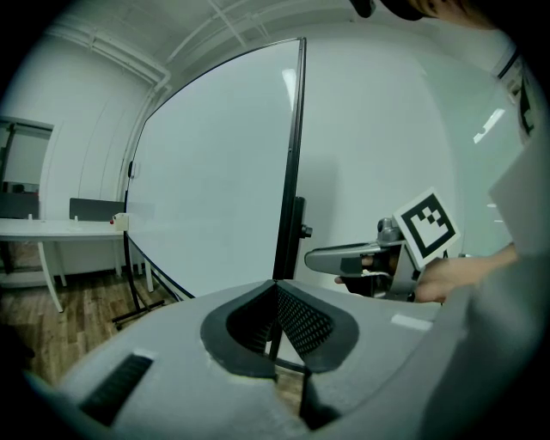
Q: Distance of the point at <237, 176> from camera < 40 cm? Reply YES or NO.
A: YES
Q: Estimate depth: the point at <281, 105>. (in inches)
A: About 9.1 in
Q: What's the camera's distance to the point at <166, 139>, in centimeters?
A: About 40.8 cm
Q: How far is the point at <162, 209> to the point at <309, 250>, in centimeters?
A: About 65.4 cm
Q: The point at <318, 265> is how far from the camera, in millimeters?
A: About 167 mm
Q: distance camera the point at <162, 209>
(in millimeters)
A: About 384 mm
